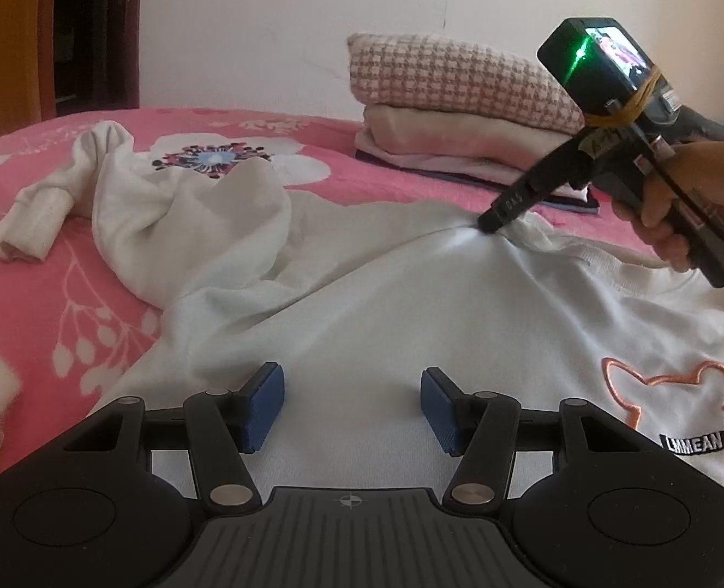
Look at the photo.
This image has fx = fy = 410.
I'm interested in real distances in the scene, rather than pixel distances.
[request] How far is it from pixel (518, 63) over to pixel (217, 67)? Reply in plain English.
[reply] Pixel (217, 67) lies at a distance from pixel (518, 63) of about 127.7 cm.
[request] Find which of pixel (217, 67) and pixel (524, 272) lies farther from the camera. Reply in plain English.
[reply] Between pixel (217, 67) and pixel (524, 272), the one lying at greater depth is pixel (217, 67).
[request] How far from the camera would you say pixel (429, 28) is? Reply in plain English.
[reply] The distance between the lens and pixel (429, 28) is 108.9 cm.
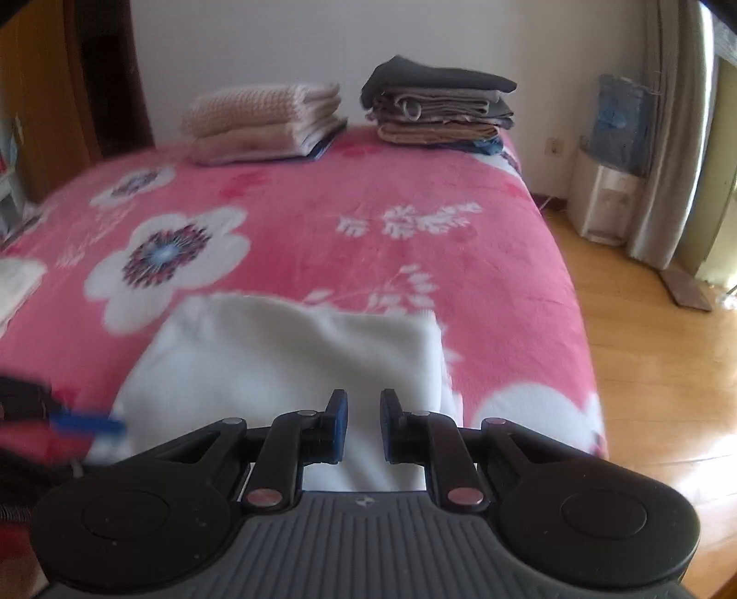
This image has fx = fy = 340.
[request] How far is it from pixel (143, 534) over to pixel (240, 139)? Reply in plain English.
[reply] Pixel (240, 139) lies at a distance from pixel (143, 534) of about 65.0 cm.
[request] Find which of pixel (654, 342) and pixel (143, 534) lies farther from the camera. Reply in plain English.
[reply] Between pixel (654, 342) and pixel (143, 534), the one lying at greater depth is pixel (654, 342).
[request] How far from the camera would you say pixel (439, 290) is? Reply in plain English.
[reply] The distance between the lens and pixel (439, 290) is 27.5 cm.
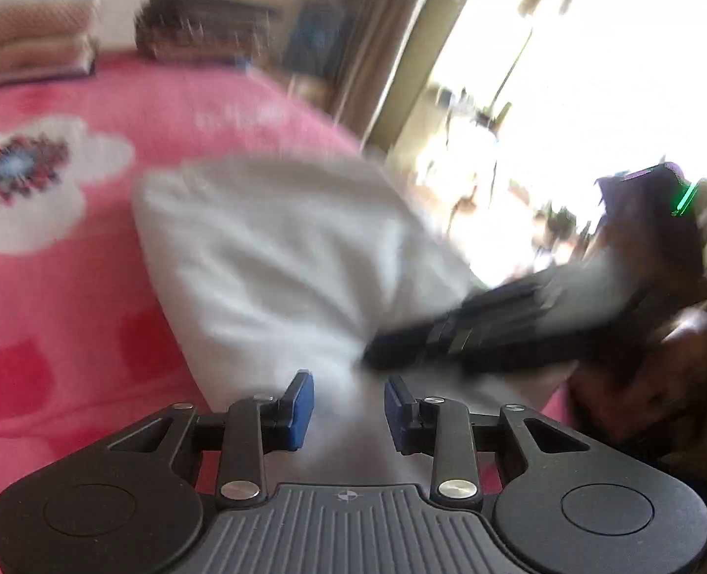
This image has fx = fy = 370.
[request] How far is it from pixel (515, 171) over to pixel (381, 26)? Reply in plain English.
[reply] Pixel (381, 26) lies at a distance from pixel (515, 171) of about 170.9 cm.
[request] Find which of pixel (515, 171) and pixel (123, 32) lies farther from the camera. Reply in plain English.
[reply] Between pixel (515, 171) and pixel (123, 32), the one lying at greater depth is pixel (515, 171).
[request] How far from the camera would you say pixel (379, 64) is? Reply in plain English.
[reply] The distance between the lens and pixel (379, 64) is 141.1 cm.
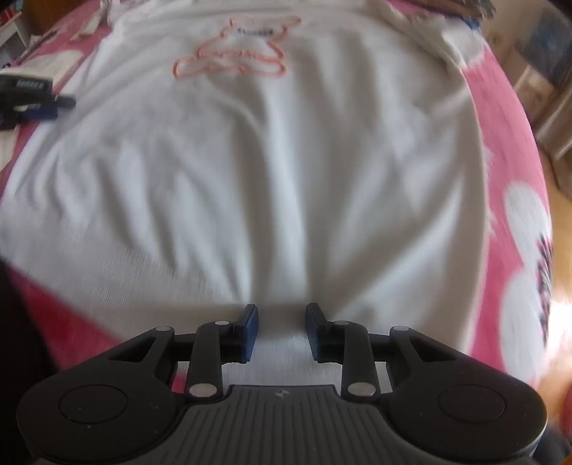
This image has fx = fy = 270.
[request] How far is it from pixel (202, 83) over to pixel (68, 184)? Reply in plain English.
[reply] Pixel (68, 184) lies at a distance from pixel (202, 83) of about 16.5 cm.
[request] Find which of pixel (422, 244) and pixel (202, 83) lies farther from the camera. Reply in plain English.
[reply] Between pixel (422, 244) and pixel (202, 83), the one lying at greater depth is pixel (202, 83).
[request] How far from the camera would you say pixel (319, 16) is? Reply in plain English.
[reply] The distance between the lens and pixel (319, 16) is 30.0 cm.
